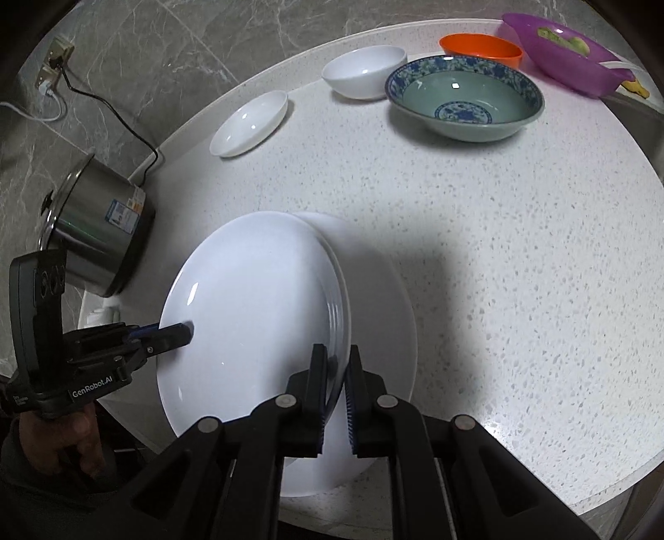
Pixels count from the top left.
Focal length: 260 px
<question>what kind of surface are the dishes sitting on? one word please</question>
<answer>countertop</answer>
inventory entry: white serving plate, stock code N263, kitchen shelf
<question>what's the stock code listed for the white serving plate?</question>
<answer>N263</answer>
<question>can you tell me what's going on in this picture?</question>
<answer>black grippers are handling a big white plate above another one on a speckled surface, with several bowls and a metal pot around the edge.</answer>
<question>Give the depth of the point at column 494, row 427 relative to the camera. (Unit: mm)</question>
<answer>The depth of the point at column 494, row 427 is 122 mm.</answer>
<question>the depth at the speckled white counter at column 518, row 270 (mm)?</question>
<answer>Looking through the camera, the speckled white counter at column 518, row 270 is about 144 mm away.</answer>
<question>what is distance of the large white plate at column 248, row 312 to the camera
(Unit: mm)</question>
<answer>The distance between the lens and the large white plate at column 248, row 312 is 189 mm.</answer>
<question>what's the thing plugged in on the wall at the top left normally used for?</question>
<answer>supplying electricity</answer>
